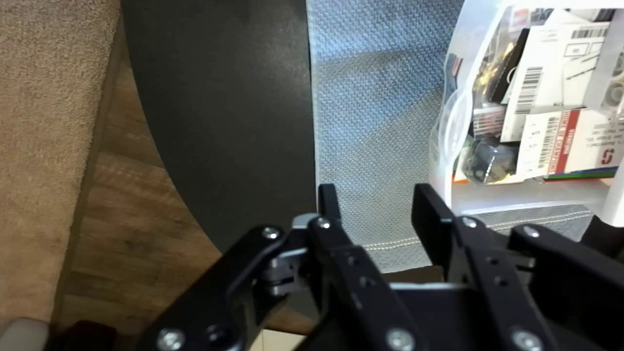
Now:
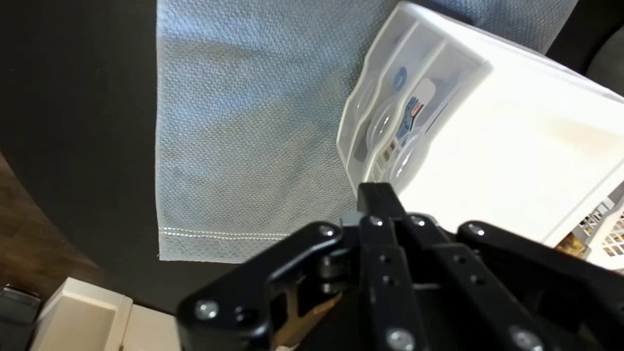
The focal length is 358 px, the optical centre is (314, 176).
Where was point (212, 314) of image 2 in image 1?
on the gripper
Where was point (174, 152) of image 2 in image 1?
[332, 173]
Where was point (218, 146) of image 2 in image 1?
[372, 157]
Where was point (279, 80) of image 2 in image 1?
[428, 73]
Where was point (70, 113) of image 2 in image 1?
[240, 158]
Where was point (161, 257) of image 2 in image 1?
hidden
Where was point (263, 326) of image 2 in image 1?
on the gripper
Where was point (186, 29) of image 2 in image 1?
[338, 49]
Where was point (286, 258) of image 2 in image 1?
on the gripper
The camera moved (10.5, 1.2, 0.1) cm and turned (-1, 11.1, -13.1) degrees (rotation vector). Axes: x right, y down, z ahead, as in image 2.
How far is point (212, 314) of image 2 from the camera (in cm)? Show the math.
In image 1: it moves with the camera, so can't triangulate
Depth by eye ≈ 8.5 cm
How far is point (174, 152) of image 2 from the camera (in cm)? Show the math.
In image 1: (332, 173)
Lens distortion: small
Without the rotation = (332, 173) rotated by (1, -11.1, 13.1) degrees = (264, 163)
Shift in x = 264 − 174 = 90 px
Pixels from centre = 264 − 314 = -50 px
Depth = (focal length × move right − pixels from centre × move ahead) ÷ shift = (358 × 10.5 − (-50) × 0.1) ÷ 90 = (3759 − (-5)) ÷ 90 = 3764 ÷ 90 = 41.8 cm
